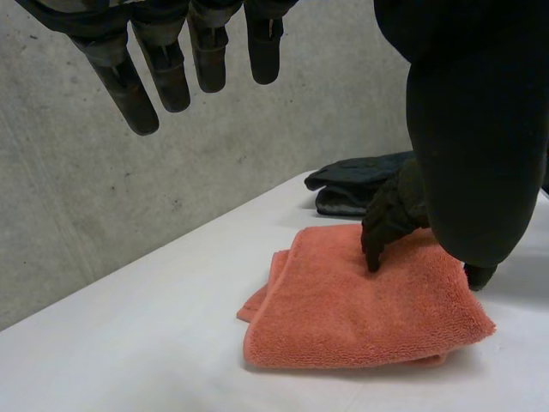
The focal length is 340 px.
Q1. Range to pixel (260, 112) in m?
A1. In camera coordinates, pixel (260, 112) has a depth of 0.887 m.

Q2. I want to know how far pixel (153, 297) is from the camera. (in m)
A2. Pixel (153, 297) sits 0.516 m from the camera.

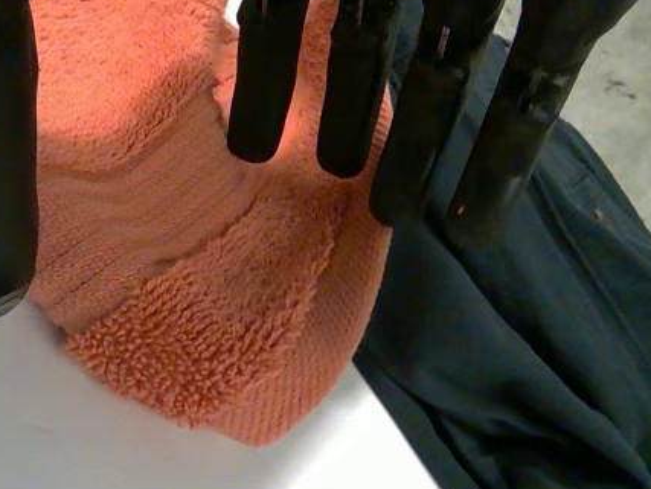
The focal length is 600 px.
Q3. Range to pixel (624, 360) in m?
A3. In camera coordinates, pixel (624, 360) has a depth of 0.194 m.

Q4. I want to know how far pixel (633, 38) is from the camera. (in m)
A4. Pixel (633, 38) sits 0.570 m from the camera.

